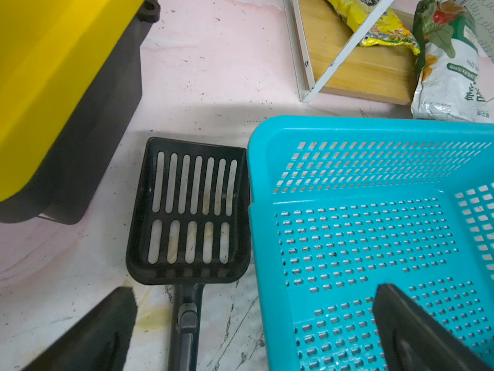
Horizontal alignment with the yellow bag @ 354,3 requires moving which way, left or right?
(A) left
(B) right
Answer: (B) right
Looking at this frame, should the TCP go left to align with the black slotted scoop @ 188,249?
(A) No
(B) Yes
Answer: (B) Yes
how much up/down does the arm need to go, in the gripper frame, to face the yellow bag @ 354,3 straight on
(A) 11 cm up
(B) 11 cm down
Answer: (A) 11 cm up
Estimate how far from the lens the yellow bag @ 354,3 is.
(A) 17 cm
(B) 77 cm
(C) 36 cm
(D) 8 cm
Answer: (C) 36 cm
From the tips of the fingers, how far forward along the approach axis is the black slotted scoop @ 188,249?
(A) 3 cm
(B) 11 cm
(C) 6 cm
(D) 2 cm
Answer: (B) 11 cm
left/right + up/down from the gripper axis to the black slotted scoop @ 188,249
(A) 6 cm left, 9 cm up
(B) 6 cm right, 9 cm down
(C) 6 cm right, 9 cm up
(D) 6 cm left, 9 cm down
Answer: (D) 6 cm left, 9 cm down
